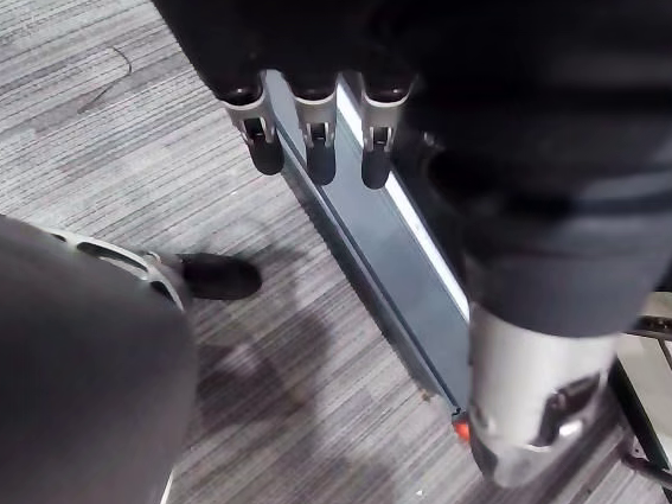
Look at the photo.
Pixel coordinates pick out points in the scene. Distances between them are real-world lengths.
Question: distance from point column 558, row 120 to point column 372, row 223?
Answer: 17.4 inches

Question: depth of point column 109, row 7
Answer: 22.7 inches

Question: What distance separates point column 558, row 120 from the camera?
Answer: 2.1 inches

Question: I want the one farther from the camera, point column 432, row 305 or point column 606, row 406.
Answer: point column 606, row 406

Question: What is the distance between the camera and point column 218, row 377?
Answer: 22.6 inches

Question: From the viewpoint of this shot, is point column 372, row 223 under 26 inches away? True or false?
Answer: true

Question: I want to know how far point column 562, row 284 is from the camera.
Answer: 2.8 inches

